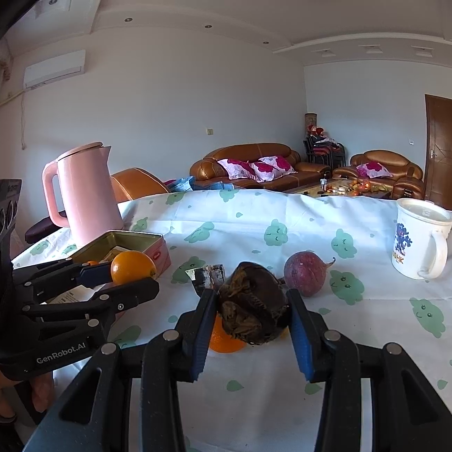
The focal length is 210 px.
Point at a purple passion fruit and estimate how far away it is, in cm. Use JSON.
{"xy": [305, 273], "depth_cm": 21.9}
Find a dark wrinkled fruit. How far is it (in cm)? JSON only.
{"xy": [252, 307], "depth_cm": 10.0}
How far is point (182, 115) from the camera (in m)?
2.39
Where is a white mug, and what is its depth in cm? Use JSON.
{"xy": [419, 239], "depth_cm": 21.3}
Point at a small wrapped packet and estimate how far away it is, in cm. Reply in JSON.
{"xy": [207, 276], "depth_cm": 23.4}
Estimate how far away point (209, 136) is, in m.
2.75
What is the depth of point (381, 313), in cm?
19.5
